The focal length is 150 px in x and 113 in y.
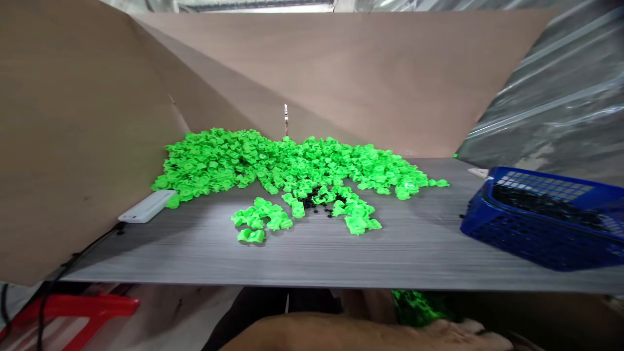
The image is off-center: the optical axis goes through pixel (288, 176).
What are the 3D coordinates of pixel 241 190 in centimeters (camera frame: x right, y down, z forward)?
(-16.4, 6.7, 54.2)

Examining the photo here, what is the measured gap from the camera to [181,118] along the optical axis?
0.612 metres

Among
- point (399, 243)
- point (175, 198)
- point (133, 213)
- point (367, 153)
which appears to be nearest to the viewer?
point (399, 243)

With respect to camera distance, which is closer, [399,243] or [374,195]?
[399,243]

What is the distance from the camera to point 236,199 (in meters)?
0.501

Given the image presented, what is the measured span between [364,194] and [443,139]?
0.597m

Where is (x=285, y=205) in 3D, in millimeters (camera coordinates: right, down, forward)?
(-8, 115, 453)

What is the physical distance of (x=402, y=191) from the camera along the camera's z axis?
0.482 metres

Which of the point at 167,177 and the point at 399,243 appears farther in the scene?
the point at 167,177

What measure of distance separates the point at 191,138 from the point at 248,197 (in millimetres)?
417

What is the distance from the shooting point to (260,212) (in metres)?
0.404

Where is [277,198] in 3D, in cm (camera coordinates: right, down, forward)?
(-3.1, 9.3, 49.0)

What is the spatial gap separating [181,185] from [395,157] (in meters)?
0.782

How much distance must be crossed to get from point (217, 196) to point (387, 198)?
21.64 inches

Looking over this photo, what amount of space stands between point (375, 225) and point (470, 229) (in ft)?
0.677

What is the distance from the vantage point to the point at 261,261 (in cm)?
29.5

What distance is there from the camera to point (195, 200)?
0.498m

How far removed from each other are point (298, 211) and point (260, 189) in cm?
19.1

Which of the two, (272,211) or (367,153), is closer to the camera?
(272,211)

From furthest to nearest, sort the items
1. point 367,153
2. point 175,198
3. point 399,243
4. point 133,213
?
point 367,153, point 175,198, point 133,213, point 399,243

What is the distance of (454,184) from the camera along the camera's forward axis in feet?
1.821

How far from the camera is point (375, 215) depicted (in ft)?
1.357

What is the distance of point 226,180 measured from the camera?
55.6 centimetres
